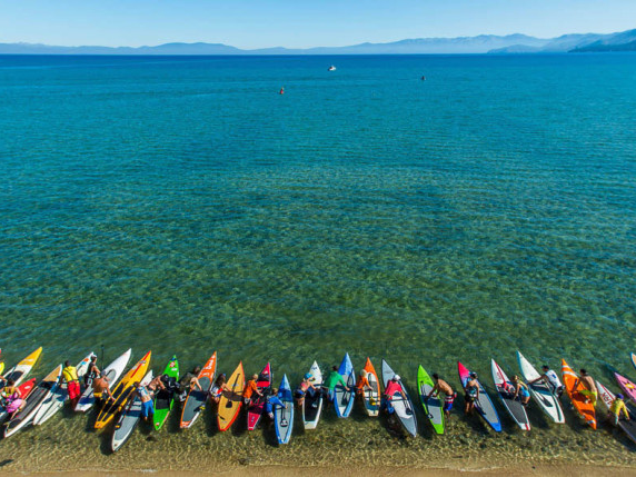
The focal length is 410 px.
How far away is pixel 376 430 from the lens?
55.8 feet

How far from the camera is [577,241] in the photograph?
101ft

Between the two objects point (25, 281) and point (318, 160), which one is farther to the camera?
point (318, 160)

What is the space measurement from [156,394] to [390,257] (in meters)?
17.6

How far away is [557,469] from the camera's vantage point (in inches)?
597

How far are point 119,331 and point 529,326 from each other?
74.7 feet

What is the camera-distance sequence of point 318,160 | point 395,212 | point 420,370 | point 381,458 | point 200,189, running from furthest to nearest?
point 318,160 → point 200,189 → point 395,212 → point 420,370 → point 381,458

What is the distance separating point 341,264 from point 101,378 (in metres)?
16.2

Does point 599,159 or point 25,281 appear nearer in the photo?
point 25,281

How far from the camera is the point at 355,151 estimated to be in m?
55.9

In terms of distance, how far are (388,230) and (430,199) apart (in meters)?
8.27

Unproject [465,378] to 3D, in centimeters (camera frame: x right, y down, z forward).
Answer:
(690, 656, 1923)

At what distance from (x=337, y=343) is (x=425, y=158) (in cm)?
3605

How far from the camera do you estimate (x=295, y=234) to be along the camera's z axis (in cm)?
3338

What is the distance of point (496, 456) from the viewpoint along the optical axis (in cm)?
1576

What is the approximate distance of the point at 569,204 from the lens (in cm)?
3723

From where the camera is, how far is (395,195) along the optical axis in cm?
4046

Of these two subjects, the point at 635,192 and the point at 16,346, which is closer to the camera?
the point at 16,346

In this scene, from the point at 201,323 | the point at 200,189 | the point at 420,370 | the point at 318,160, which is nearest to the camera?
the point at 420,370

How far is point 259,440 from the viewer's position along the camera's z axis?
55.0 ft

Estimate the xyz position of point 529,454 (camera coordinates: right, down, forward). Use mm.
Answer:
(8198, 8344, 15821)

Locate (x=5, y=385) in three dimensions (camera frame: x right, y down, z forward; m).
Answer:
(-13.88, 6.51, 18.81)

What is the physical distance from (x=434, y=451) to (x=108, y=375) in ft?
49.7
